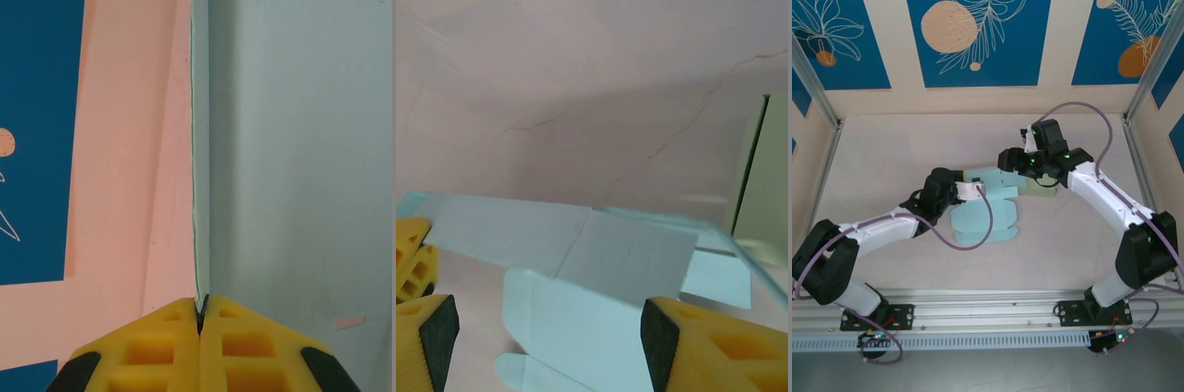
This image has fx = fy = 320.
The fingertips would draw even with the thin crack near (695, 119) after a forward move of nineteen centimetres.
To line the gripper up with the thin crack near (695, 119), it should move twelve centimetres to the right and one centimetre up.
